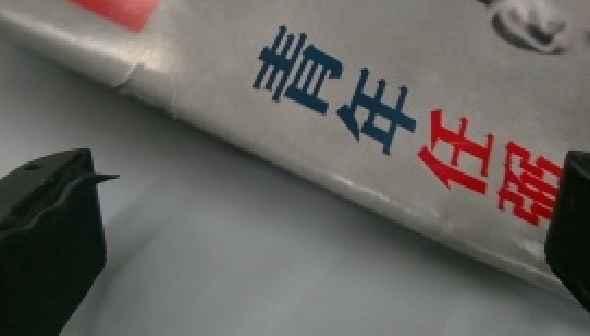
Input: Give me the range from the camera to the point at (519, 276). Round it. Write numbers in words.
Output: Nine centimetres.
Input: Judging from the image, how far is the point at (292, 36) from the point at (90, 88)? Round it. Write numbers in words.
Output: Six centimetres.
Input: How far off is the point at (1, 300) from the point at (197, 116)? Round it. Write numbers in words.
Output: Four centimetres.
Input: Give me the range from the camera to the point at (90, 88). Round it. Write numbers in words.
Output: Twelve centimetres.
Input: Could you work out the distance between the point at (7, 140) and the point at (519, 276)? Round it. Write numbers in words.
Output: Twelve centimetres.
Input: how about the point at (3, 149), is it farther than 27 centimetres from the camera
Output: No.
